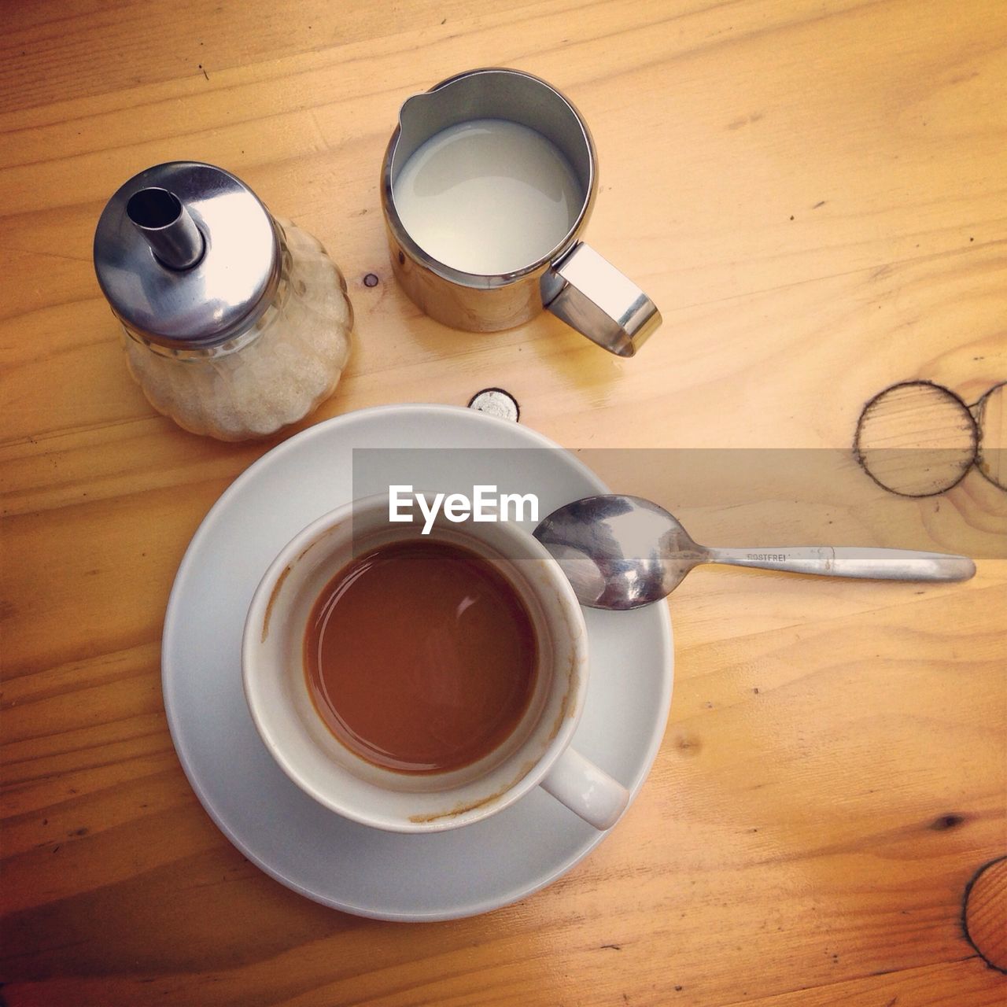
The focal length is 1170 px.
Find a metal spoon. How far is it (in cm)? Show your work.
Position in the image: (664, 553)
Edge pixels: (536, 538), (975, 568)
Size in pixels = √((975 - 536)² + (568 - 538)²) = 440 px
Real size ≈ 13.4 cm
Distance from the camera = focal length · real size / size in pixels = 1170 · 13.4 / 440 = 35.6 cm
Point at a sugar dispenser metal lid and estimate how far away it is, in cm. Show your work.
Position in the image: (187, 256)
Edge pixels: (131, 179), (241, 330)
Size in pixels = √((241 - 131)² + (330 - 179)²) = 187 px
Real size ≈ 5.0 cm
Distance from the camera = focal length · real size / size in pixels = 1170 · 5.0 / 187 = 31.3 cm
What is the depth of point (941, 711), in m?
0.383
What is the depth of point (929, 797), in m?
0.382
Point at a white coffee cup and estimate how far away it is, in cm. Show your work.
Position in the image: (426, 790)
Edge pixels: (251, 605), (625, 790)
Size in pixels = √((625 - 251)² + (790 - 605)²) = 417 px
Real size ≈ 11.2 cm
Distance from the camera = focal length · real size / size in pixels = 1170 · 11.2 / 417 = 31.4 cm
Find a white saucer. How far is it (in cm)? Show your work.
Position in the image: (283, 805)
Edge pixels: (267, 454), (504, 901)
Size in pixels = √((504 - 267)² + (901 - 454)²) = 506 px
Real size ≈ 14.9 cm
Distance from the camera = focal length · real size / size in pixels = 1170 · 14.9 / 506 = 34.5 cm
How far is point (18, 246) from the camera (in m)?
0.371
